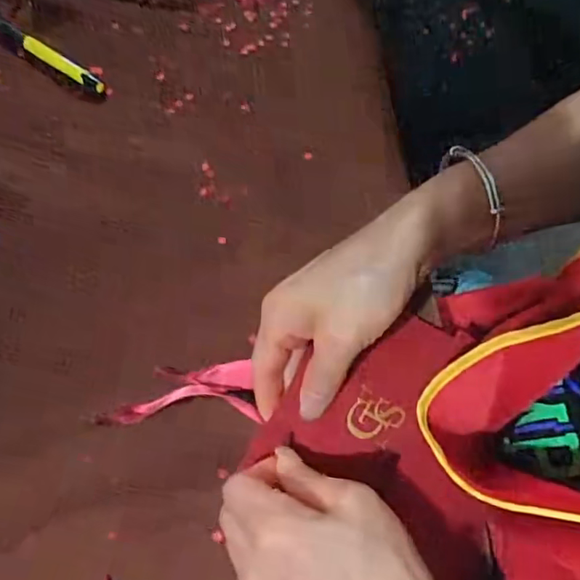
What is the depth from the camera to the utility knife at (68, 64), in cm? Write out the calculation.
Edge pixels: (22, 40), (105, 90)
Physical span across the view ≈ 7.2 cm
Span in the image = √((105 − 22)² + (90 − 40)²) = 97 px
Focal length ≈ 550 px
Distance from the camera = focal length × physical span / span in the image = 550 × 7.2 / 97 = 40.8 cm
